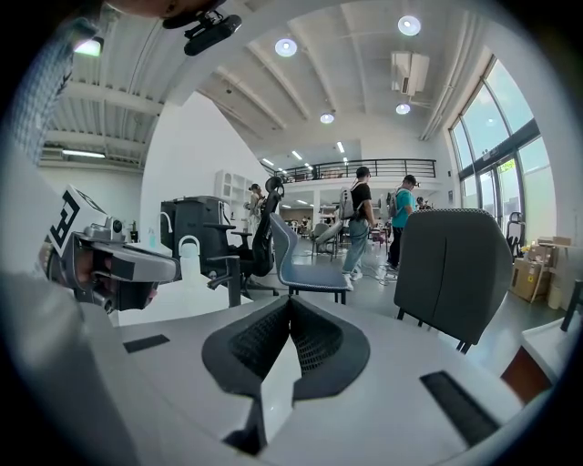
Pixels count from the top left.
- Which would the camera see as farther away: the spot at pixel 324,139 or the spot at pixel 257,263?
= spot at pixel 324,139
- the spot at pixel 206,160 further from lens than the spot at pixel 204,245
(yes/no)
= Yes.
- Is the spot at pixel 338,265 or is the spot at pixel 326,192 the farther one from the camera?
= spot at pixel 326,192
